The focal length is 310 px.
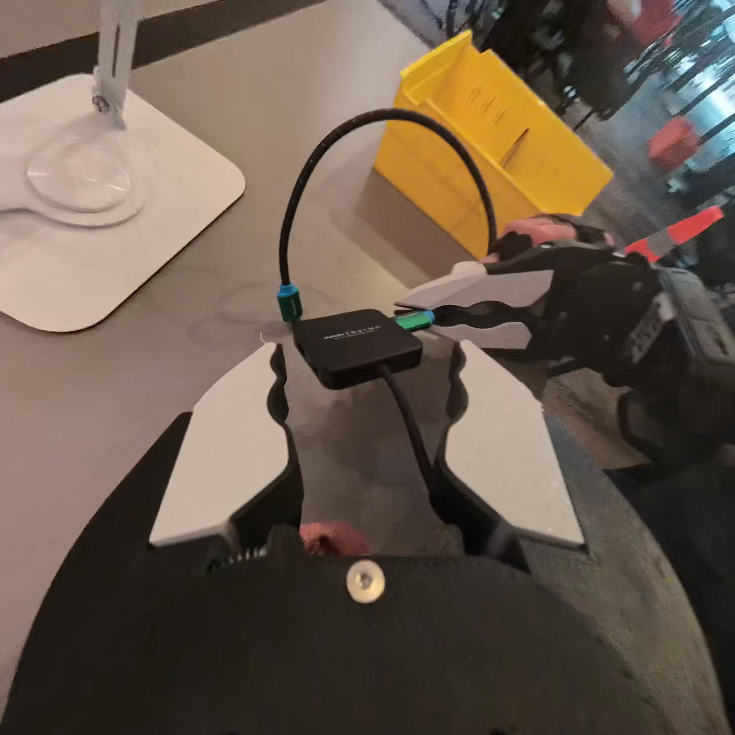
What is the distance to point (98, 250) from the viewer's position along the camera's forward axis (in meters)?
0.239

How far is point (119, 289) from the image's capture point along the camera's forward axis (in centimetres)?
23.7

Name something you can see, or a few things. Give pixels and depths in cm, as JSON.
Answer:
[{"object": "yellow bin", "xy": [489, 131], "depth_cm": 46.5}, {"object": "black hdmi switch", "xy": [358, 346], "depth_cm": 16.6}, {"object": "green hdmi plug", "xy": [414, 320], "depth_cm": 20.6}]

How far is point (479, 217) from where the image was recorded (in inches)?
14.75

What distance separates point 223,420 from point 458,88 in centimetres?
57.9

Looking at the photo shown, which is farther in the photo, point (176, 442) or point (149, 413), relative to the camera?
point (149, 413)

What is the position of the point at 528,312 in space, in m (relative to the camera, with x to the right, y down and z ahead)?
(0.116, -0.039, 0.221)

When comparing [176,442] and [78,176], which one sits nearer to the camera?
[176,442]

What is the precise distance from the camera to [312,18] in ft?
1.490

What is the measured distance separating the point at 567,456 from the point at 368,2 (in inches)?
31.44

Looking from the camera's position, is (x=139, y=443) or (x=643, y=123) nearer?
(x=139, y=443)

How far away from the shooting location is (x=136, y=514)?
62mm

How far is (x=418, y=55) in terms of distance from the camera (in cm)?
54.0

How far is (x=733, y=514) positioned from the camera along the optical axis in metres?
0.268

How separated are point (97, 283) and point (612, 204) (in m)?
3.362

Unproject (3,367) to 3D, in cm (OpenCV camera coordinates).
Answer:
(-23.4, 0.0, 19.8)

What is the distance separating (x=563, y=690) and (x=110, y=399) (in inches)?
10.64

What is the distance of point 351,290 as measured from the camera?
1.069 feet
